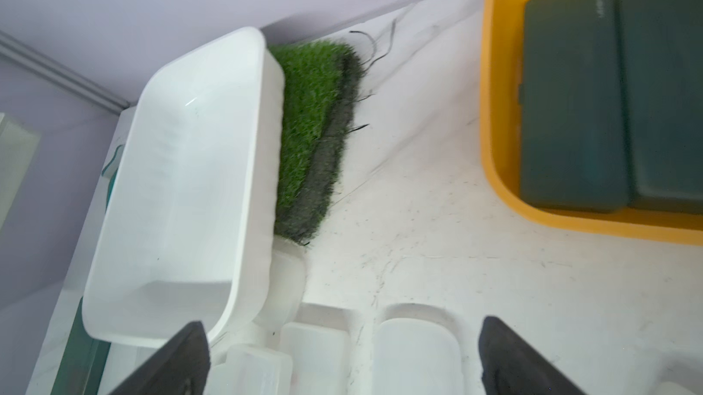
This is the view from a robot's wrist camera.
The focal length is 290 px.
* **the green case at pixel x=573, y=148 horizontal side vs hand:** right
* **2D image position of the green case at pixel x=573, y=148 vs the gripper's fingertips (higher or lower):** higher
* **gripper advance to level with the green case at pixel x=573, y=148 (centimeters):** 16
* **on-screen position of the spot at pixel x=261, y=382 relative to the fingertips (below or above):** below
